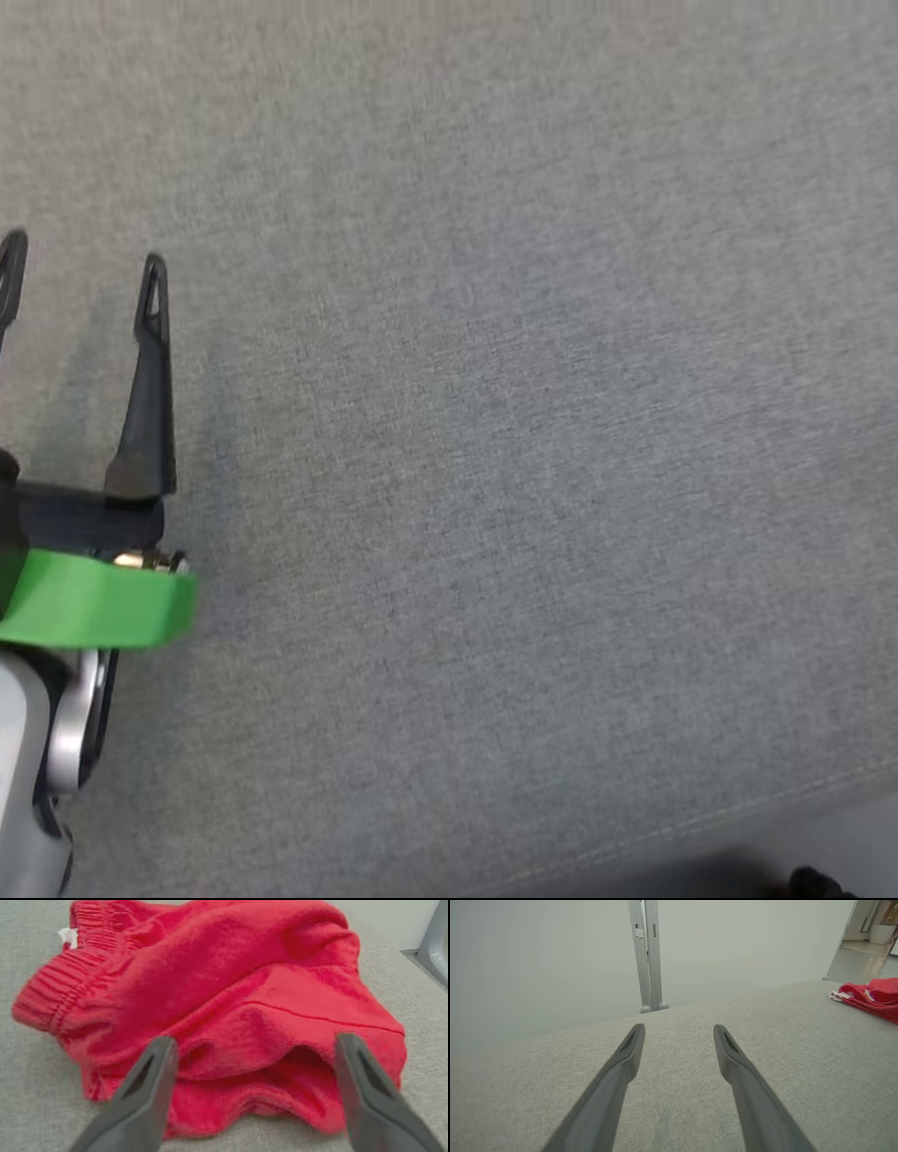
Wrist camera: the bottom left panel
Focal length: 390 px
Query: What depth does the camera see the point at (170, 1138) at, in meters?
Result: 0.162 m
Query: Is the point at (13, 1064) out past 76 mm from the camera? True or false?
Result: true
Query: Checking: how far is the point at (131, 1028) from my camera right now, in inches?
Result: 6.9 in
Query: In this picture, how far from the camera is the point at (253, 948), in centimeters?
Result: 18.5 cm
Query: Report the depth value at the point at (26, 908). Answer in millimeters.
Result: 297 mm
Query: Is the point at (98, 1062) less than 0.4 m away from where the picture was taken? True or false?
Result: true
